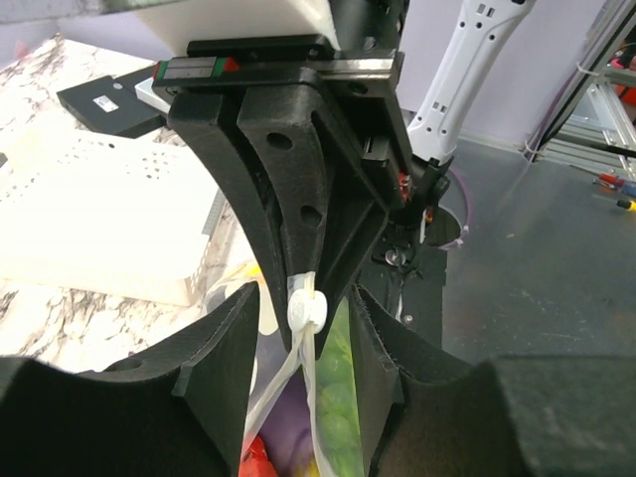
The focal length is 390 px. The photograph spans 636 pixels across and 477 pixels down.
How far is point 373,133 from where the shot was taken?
147 millimetres

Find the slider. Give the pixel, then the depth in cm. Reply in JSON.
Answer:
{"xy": [306, 310], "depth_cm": 15.7}

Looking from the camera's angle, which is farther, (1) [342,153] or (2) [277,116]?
(1) [342,153]

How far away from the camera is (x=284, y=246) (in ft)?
0.509

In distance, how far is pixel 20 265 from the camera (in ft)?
1.445

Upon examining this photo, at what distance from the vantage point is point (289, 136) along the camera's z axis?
0.110 meters

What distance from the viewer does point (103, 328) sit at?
0.459 metres

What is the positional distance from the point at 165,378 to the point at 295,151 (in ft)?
0.243

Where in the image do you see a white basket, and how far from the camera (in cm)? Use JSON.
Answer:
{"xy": [99, 219], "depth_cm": 55.0}

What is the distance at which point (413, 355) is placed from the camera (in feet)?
0.264

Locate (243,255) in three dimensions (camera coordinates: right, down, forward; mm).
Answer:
(-109, 18, 551)

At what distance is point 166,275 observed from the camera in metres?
0.424

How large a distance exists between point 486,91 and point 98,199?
708mm

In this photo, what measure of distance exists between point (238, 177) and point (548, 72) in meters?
0.763

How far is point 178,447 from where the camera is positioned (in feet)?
0.216

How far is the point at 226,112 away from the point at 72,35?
3.212 ft

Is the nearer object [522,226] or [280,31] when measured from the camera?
[280,31]

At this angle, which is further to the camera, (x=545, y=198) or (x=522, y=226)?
(x=545, y=198)

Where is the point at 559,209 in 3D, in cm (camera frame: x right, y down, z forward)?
(43.7, -6.3, 70.6)
